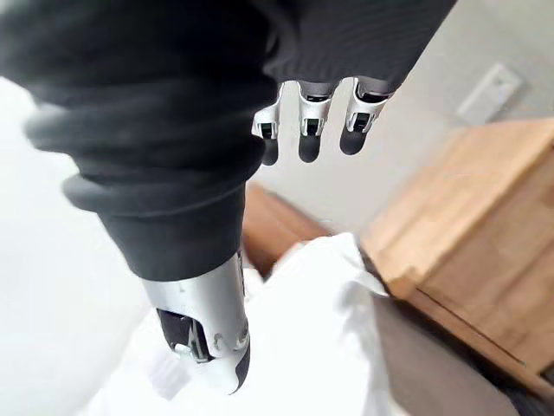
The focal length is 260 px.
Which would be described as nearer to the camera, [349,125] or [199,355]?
[199,355]

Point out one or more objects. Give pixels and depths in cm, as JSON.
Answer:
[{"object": "wooden cabinet", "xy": [467, 225], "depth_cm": 44.0}]

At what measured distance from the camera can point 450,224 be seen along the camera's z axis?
46.7 cm

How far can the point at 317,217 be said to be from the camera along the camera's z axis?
0.876 m

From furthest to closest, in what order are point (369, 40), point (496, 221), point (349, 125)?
point (496, 221)
point (349, 125)
point (369, 40)

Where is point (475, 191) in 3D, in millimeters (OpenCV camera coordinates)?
(364, -46, 462)

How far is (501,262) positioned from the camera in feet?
1.485

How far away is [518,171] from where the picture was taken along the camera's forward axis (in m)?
0.408

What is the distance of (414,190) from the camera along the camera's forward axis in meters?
0.658

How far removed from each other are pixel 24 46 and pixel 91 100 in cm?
1.0

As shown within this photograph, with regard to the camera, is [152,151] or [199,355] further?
[199,355]

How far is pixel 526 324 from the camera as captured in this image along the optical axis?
48.3 centimetres

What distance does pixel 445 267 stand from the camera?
46.0 centimetres

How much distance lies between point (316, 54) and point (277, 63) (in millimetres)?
12

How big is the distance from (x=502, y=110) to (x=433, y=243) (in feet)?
2.065

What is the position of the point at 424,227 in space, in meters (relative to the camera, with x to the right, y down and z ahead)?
(0.311, 0.020, 0.527)

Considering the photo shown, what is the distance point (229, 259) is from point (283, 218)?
0.739 m

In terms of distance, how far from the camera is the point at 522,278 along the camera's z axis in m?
0.458
